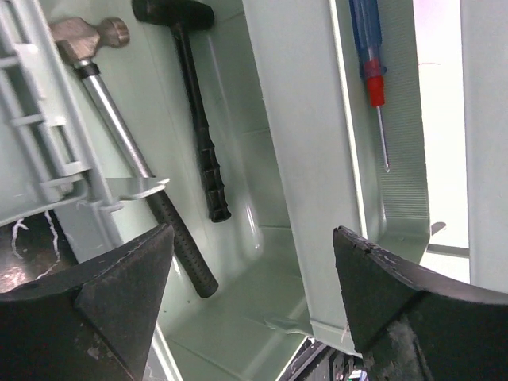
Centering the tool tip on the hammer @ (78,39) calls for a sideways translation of 119 mm to the left.
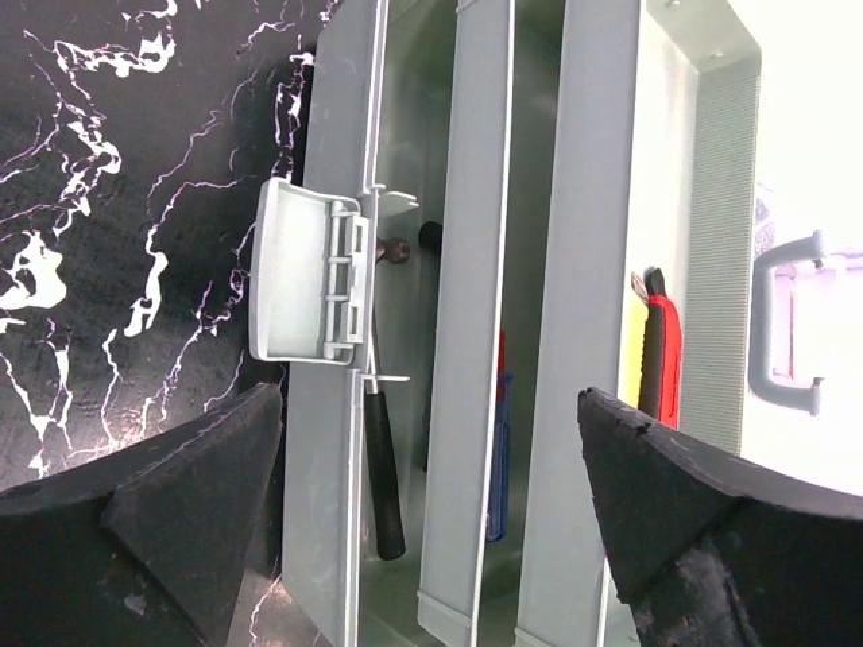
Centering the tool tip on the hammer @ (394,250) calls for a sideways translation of 29 mm to the left.
